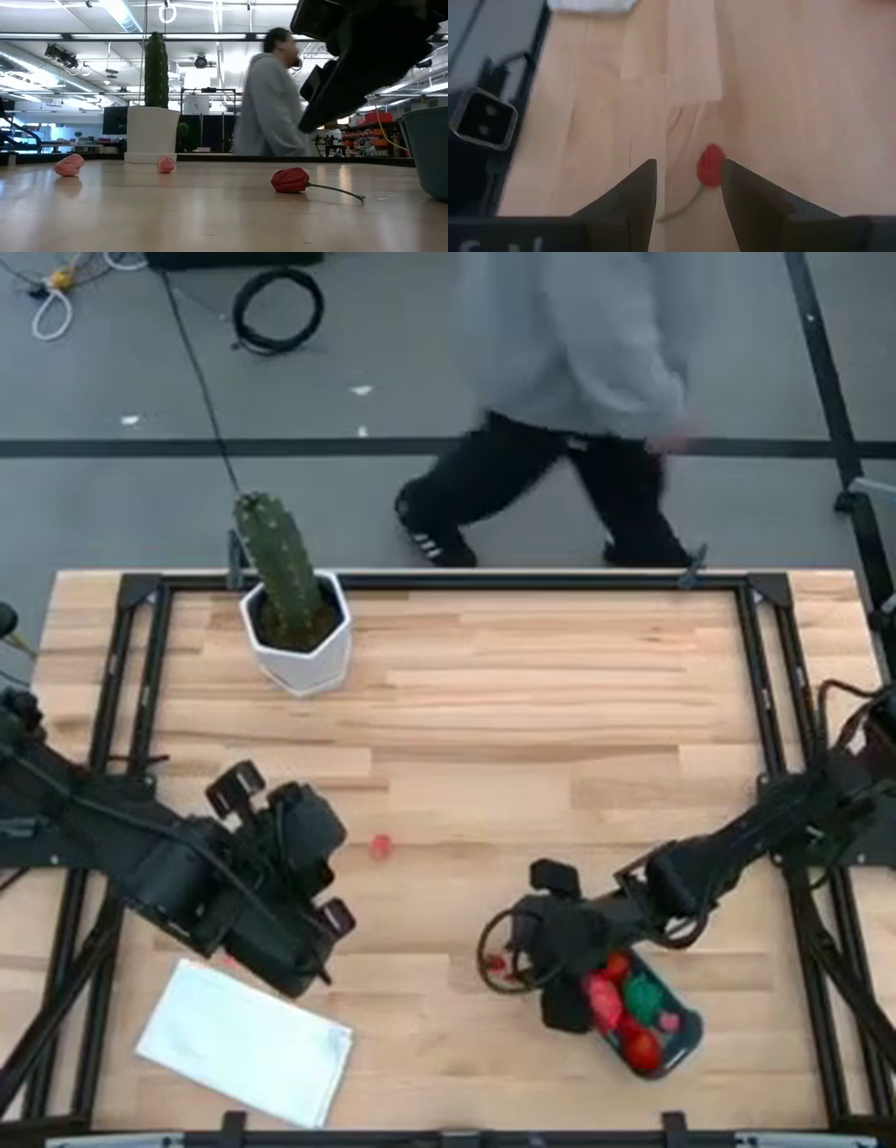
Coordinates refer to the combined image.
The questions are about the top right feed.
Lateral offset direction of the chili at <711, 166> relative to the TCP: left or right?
right
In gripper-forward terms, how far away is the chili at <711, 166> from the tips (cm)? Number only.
4.1
